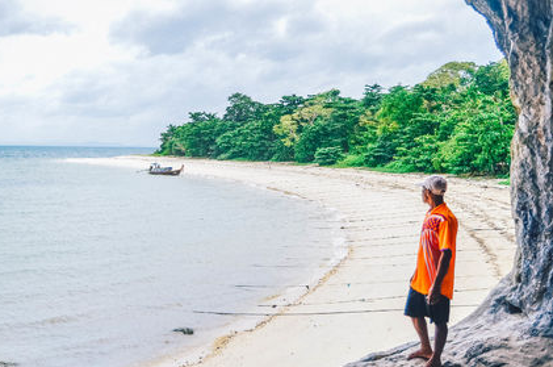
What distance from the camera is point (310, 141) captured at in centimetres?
4786

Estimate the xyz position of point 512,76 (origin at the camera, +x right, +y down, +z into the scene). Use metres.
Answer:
(2.15, -0.96, 5.25)

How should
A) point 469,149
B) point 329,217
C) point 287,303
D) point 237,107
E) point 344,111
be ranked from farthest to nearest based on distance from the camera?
1. point 237,107
2. point 344,111
3. point 469,149
4. point 329,217
5. point 287,303

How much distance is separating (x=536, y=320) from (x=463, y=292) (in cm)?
537

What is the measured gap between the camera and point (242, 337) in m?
8.88

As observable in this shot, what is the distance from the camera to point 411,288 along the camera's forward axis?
4.71 meters

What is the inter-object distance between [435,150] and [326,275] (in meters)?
21.3

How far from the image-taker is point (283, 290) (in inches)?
469

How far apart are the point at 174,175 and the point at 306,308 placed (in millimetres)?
42830

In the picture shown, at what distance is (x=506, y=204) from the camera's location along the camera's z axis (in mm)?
19105

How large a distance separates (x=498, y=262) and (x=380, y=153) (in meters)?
26.5

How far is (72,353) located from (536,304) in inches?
273

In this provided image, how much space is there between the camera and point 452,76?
41035 millimetres

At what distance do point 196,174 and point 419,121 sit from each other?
2400cm

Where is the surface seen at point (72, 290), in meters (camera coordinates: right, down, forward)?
(-4.54, 2.37, 12.72)

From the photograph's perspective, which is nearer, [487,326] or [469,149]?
[487,326]

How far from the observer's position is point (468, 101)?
1216 inches

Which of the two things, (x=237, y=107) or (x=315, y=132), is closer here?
(x=315, y=132)

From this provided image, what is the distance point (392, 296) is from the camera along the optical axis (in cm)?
997

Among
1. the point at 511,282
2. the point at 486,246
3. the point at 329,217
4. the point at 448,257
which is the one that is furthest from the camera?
the point at 329,217

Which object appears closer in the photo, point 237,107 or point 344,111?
point 344,111

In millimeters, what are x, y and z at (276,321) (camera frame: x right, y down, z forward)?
(-1, 2268, 9420)

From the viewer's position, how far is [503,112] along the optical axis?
1003 inches
